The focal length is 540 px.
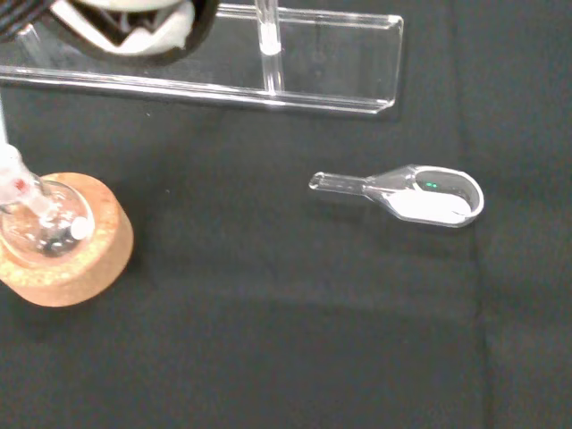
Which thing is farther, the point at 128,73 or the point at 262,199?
the point at 128,73

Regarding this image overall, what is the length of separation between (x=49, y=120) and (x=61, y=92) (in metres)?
0.028

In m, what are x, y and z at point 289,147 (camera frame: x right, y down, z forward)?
(0.000, -0.048, 0.382)

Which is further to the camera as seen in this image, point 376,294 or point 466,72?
point 466,72

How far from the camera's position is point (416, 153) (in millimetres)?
374

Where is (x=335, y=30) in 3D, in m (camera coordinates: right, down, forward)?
(0.038, -0.149, 0.442)

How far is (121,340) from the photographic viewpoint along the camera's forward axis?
0.314m

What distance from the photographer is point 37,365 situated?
1.011ft

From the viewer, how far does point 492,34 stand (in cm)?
43.3

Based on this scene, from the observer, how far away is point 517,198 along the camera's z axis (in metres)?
0.352

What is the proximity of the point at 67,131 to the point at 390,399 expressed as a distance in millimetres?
286

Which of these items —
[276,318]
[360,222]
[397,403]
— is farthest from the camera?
[360,222]

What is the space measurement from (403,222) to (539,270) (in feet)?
0.272

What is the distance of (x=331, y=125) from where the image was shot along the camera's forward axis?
391 millimetres

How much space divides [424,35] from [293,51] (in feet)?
0.344

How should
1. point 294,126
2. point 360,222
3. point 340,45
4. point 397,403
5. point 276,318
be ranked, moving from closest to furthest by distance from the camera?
point 397,403 < point 276,318 < point 360,222 < point 294,126 < point 340,45

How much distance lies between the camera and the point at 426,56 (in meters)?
0.423

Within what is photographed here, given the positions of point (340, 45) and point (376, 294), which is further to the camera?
point (340, 45)

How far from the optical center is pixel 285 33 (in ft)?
1.455

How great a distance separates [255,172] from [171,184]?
5.7cm

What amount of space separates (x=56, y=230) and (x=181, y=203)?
0.081 m

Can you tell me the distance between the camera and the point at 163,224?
0.353 m

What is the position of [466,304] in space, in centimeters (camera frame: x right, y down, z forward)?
(10.2, 5.1, 31.6)
